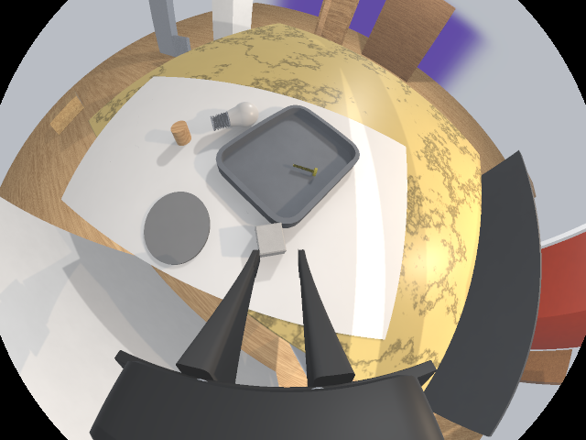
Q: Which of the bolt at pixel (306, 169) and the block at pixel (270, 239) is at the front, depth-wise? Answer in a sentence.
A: The bolt at pixel (306, 169) and the block at pixel (270, 239) differ in depth, and the closer of them is the block.
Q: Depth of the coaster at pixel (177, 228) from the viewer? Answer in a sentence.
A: The coaster at pixel (177, 228) sits 21.5 centimetres from the camera.
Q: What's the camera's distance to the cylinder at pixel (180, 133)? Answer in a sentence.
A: The cylinder at pixel (180, 133) appears at a camera distance of 23.2 centimetres.
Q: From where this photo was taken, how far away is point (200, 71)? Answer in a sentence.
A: Point (200, 71) appears at a camera distance of 32.8 centimetres.
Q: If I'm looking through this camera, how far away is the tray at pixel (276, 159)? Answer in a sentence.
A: The distance from the camera to the tray at pixel (276, 159) comes out to 26.9 centimetres.
